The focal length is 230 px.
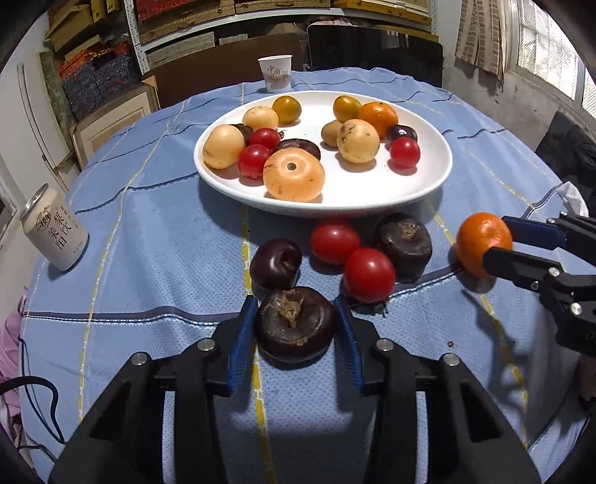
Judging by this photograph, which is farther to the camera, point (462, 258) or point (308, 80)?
point (308, 80)

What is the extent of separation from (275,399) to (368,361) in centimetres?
6.0

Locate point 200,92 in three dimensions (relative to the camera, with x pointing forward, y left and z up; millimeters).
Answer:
(969, 516, 835)

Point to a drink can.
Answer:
(54,231)

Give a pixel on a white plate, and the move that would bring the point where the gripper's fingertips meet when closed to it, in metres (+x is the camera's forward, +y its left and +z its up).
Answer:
(335,209), offset (-0.005, -0.023, 0.055)

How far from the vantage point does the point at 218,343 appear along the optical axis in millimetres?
78

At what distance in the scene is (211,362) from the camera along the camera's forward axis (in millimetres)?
69

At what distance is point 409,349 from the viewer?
0.11 metres

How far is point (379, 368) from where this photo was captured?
6.8 cm

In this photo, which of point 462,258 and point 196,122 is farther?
point 196,122

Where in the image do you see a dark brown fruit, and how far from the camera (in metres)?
[294,327], 0.100 metres

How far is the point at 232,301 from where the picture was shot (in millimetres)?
136

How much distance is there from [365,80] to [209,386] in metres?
0.65

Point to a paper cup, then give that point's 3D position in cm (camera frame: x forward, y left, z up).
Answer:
(276,75), at (37.5, 3.8, 35.0)

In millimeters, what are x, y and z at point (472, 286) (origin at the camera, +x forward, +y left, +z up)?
(124, -124, -29)

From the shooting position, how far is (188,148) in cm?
27.3

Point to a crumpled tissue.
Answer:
[570,197]

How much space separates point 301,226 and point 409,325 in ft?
0.33

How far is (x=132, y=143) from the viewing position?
348 mm

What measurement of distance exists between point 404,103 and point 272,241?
15.86 inches

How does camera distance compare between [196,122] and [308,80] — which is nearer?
[196,122]

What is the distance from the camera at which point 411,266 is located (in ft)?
0.41
